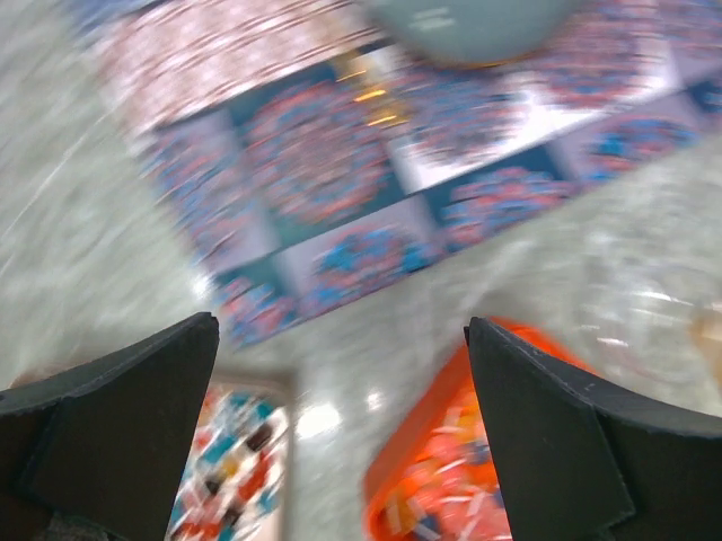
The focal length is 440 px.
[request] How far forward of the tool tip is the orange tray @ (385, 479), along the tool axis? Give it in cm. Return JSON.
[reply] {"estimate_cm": 0.8}
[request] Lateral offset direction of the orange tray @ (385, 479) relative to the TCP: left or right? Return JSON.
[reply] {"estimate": "right"}
